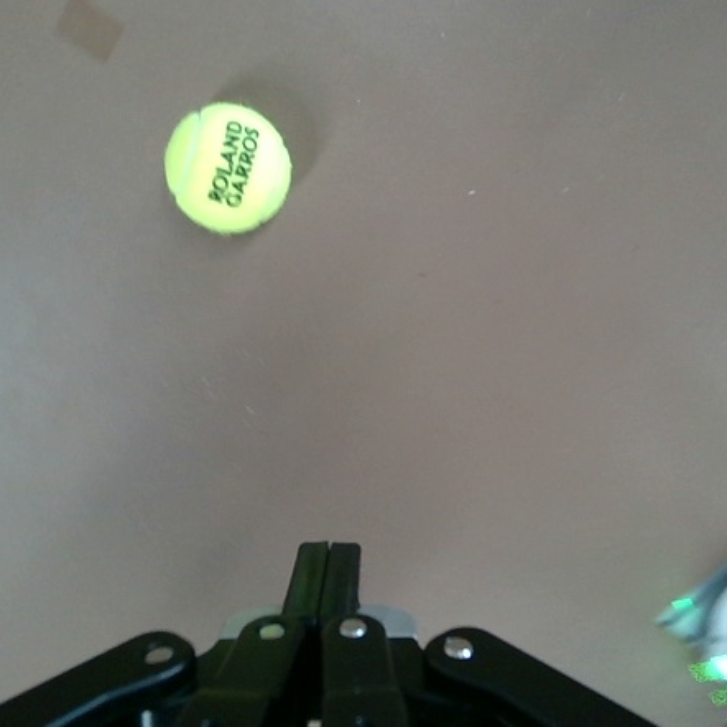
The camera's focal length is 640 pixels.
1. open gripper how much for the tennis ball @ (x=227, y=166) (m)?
0.067 m
